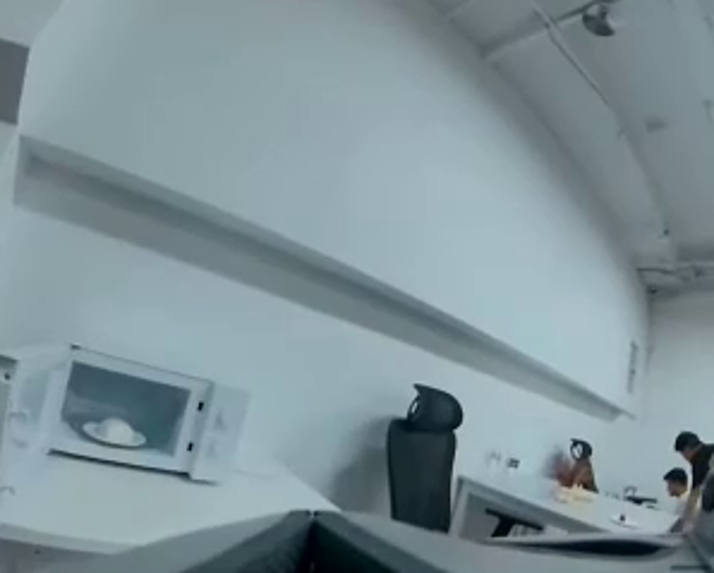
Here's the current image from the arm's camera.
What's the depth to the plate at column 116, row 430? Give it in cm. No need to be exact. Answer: 67 cm.
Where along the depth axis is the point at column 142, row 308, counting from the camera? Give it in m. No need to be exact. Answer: 0.94 m.
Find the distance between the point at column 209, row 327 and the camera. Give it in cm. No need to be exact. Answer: 105 cm.
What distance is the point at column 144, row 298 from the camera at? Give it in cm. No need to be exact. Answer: 94 cm.
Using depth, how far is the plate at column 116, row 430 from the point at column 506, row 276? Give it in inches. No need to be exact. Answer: 69 in.
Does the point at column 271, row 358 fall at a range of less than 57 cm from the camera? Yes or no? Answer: No.
